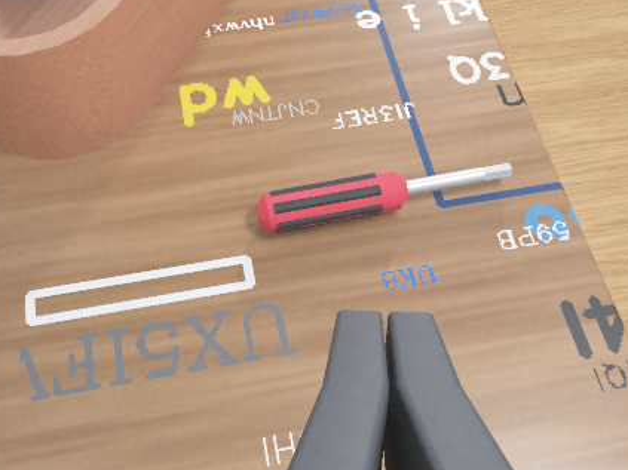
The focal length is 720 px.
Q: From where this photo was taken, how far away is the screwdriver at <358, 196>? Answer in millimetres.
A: 238
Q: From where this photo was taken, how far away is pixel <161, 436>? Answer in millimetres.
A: 210
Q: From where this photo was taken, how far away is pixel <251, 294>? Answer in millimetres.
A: 234
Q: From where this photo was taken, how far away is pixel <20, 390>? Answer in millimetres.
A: 216
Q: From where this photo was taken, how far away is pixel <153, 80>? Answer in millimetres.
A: 268
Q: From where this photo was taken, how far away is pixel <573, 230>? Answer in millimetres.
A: 248
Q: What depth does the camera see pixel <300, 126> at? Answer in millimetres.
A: 270
